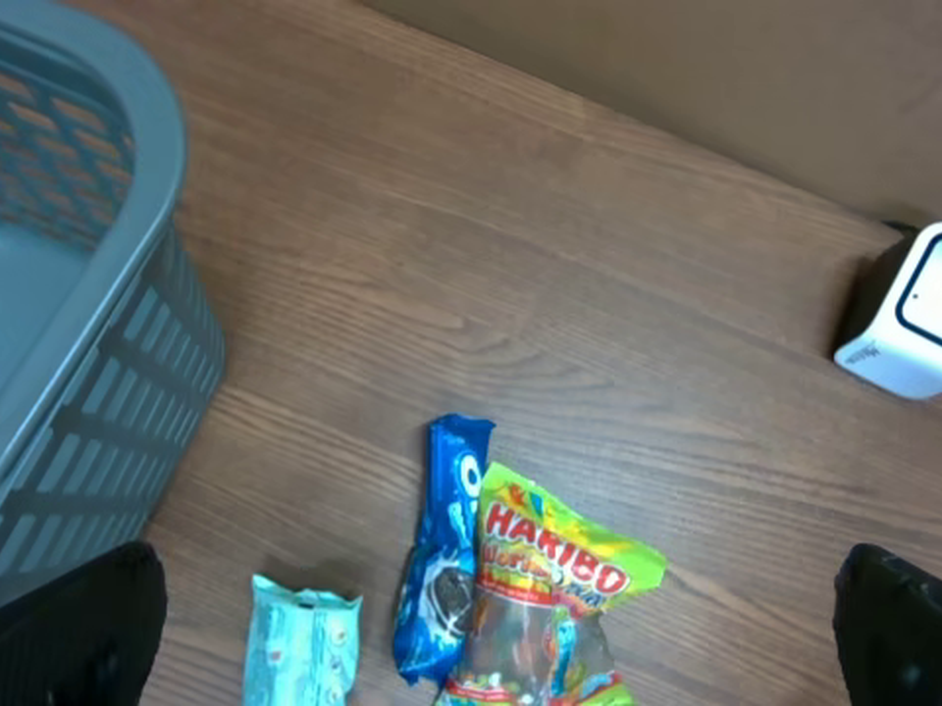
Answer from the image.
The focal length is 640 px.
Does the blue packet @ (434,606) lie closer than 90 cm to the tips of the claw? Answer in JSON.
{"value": true}
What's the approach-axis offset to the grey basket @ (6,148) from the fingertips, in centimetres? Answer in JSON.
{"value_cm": 30}
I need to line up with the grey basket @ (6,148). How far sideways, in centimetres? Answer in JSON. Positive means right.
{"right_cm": -28}
